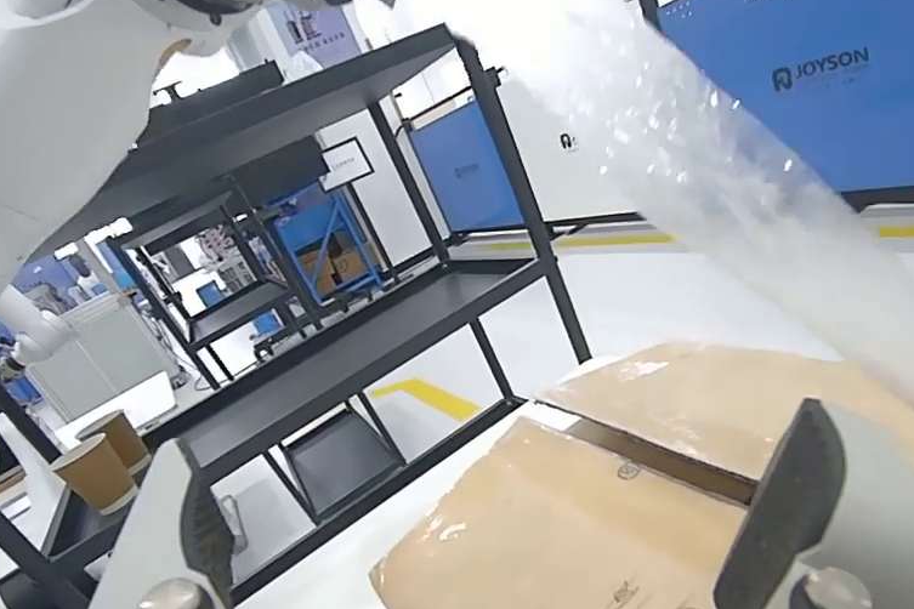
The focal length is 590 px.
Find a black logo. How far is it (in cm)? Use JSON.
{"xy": [824, 66], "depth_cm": 186.7}
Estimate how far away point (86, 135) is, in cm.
28.3
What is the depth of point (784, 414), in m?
0.257
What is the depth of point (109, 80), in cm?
27.4
